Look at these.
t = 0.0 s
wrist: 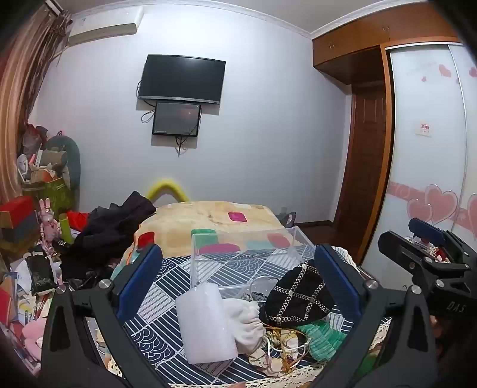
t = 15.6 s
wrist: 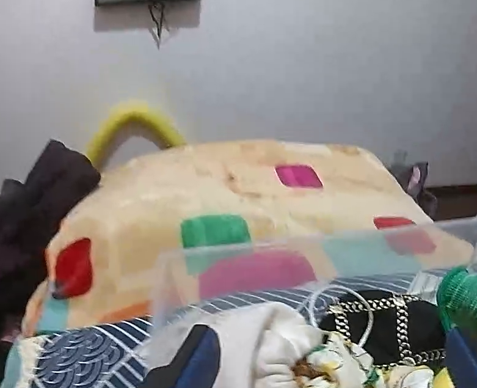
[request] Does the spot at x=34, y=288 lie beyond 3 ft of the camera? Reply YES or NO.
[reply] NO
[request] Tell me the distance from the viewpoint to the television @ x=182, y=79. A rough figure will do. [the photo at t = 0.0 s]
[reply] approx. 4 ft
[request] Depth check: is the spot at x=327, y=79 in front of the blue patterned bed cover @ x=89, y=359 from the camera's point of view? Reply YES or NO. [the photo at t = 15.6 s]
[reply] NO
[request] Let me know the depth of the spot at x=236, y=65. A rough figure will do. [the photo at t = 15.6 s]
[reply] approx. 5 ft
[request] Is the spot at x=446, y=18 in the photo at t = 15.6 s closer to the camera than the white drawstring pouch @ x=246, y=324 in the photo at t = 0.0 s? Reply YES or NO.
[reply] NO
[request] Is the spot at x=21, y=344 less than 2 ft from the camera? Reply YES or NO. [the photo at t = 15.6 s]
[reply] YES
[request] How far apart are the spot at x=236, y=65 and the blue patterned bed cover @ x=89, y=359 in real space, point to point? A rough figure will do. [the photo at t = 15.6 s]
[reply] approx. 4 ft
